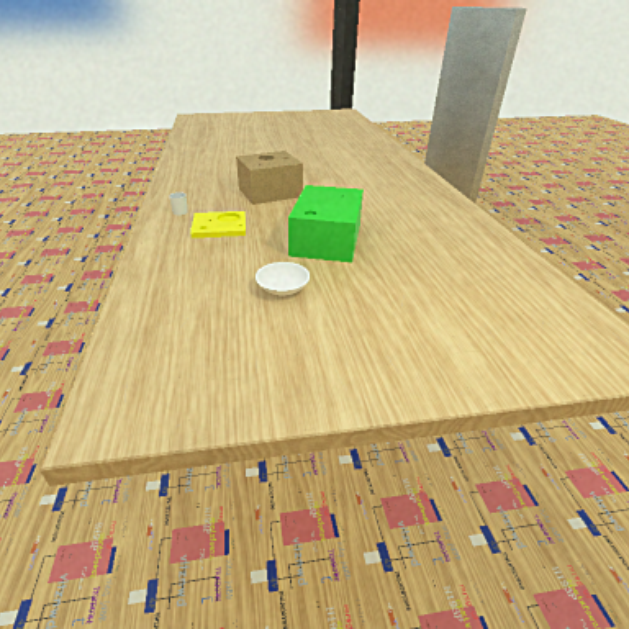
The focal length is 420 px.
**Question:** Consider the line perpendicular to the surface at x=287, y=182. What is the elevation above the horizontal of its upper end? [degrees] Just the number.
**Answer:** 0

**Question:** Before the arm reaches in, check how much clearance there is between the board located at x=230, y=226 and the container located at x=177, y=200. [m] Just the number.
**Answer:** 0.032

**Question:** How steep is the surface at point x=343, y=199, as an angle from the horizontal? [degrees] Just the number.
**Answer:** 0

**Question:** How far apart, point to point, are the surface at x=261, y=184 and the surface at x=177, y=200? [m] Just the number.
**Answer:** 0.176

